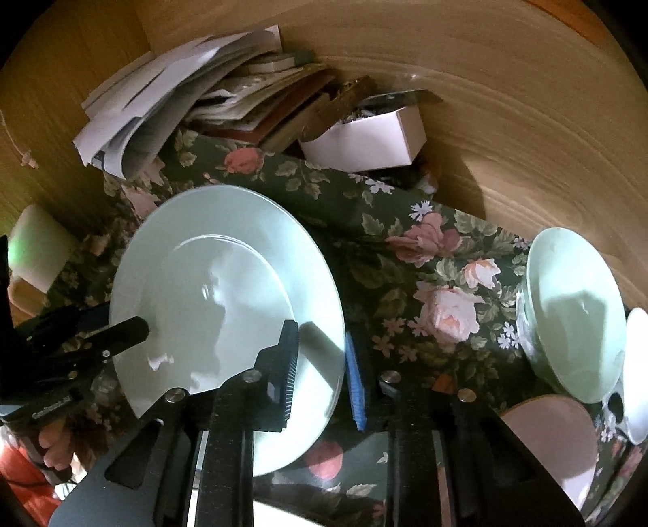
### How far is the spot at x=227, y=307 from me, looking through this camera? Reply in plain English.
That's 0.146 m.

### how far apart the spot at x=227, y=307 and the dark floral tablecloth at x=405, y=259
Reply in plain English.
Roughly 0.131 m in a straight line.

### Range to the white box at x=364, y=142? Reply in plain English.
Maybe 0.128 m.

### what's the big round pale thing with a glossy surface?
it's a large white plate.

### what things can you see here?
there's a large white plate, a pale green bowl, other dishes, a stack of papers, a small white box, a dark floral cloth, black grippers and part of a hand.

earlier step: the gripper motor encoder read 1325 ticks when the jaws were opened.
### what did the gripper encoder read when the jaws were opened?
1325 ticks

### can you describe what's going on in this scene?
black gripper jaws are reaching over a table covered with a dark cloth printed with roses. a large plate sits under the jaws, with bowls off to the right and a stack of papers and a small box towards the back. another black gripper and part of a hand show at the left edge.

